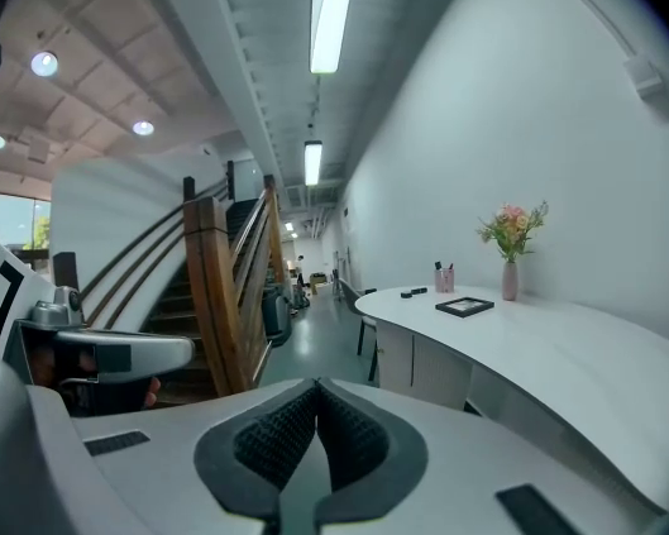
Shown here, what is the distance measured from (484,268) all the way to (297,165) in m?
3.26

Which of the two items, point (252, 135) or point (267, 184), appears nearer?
point (252, 135)

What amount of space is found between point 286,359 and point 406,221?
5.897 ft

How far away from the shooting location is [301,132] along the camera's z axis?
231.6 centimetres

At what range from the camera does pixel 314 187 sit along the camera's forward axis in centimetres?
385.6

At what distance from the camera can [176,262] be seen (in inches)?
92.28

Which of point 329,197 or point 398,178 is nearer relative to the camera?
point 398,178

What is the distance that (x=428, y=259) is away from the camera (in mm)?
1285

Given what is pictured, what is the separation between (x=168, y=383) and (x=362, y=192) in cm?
307.4

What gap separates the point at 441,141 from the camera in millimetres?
952

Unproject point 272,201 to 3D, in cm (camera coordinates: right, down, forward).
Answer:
(-95.2, -104.1, 283.3)

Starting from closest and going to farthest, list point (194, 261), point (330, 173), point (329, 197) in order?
point (194, 261), point (330, 173), point (329, 197)

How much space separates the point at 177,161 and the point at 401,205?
3.60m

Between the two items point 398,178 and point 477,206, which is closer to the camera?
point 477,206

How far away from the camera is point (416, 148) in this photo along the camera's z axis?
3.999 feet

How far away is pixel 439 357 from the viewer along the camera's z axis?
57.6cm

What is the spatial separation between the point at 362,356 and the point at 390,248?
112.1cm

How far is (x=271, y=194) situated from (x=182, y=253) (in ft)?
5.63

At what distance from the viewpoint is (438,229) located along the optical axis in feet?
3.75

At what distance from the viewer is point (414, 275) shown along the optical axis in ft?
4.90

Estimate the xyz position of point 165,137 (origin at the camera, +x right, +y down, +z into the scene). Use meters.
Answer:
(-2.631, -2.166, 2.083)

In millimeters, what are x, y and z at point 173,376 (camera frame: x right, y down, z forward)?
(-1325, 891, 1125)

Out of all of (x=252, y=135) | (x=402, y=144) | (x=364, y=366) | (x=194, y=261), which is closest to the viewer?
(x=194, y=261)
